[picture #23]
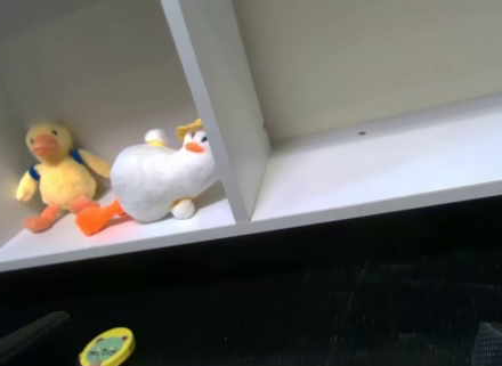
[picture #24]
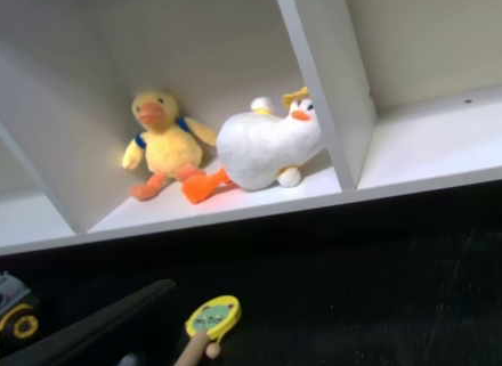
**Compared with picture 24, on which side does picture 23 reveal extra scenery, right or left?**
right

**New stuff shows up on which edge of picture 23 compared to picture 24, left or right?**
right

